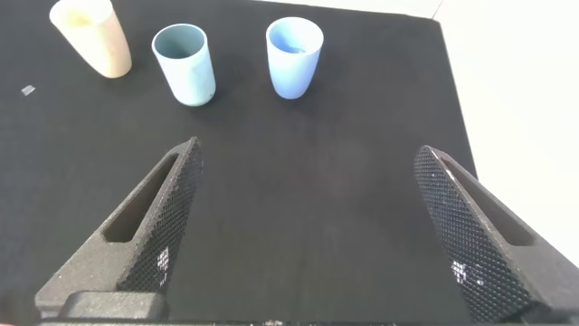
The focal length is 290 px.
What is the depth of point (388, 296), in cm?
34.7
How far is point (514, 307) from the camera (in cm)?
7.1
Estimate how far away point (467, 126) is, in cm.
48.2
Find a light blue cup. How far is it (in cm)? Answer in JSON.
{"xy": [294, 35], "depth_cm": 42.9}
